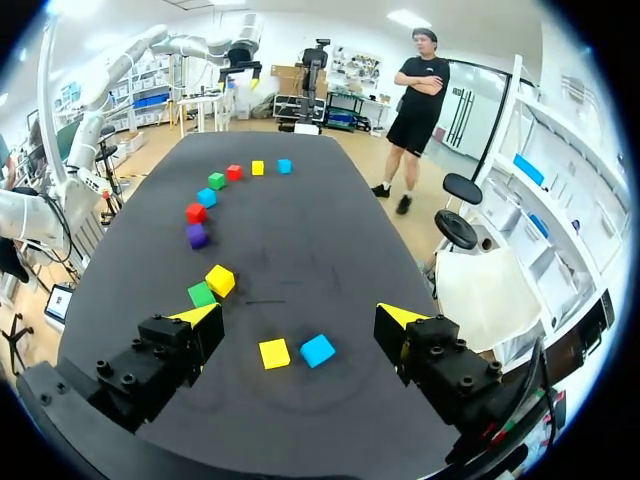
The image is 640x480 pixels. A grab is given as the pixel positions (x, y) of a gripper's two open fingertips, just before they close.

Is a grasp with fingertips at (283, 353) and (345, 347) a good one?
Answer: No

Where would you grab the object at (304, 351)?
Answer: [[298, 363], [332, 343]]

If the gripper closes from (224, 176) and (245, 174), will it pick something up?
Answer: Yes

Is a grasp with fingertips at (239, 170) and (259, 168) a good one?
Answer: No

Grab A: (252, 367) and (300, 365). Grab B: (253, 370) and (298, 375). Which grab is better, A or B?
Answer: A

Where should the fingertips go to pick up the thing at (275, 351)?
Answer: [[254, 360], [294, 351]]

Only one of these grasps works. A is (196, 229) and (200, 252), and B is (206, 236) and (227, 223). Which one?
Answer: A

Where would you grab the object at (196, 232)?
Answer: [[184, 245], [211, 234]]

